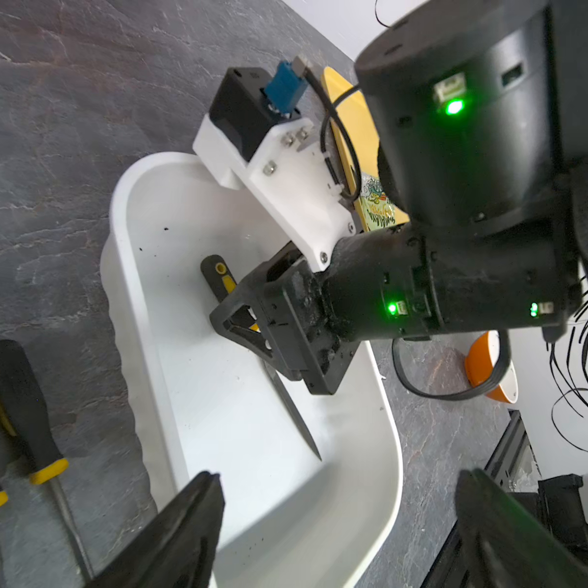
To grasp the white rectangular plastic storage box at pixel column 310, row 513, the jaws have to slide left.
The approach depth from the fingertips to the white rectangular plastic storage box is about 3 in.
